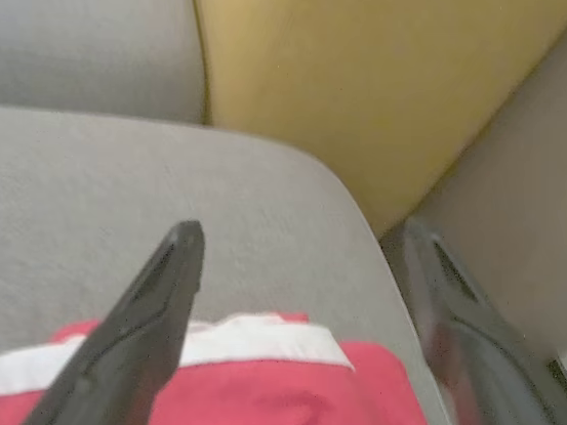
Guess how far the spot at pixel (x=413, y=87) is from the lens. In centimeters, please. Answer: 49 centimeters.
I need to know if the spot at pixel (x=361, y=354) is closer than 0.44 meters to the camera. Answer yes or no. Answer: Yes.
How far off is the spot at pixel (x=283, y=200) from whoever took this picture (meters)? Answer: 0.40 meters.
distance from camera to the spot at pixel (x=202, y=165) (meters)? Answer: 0.39 meters.
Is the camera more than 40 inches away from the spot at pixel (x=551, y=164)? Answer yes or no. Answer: No.
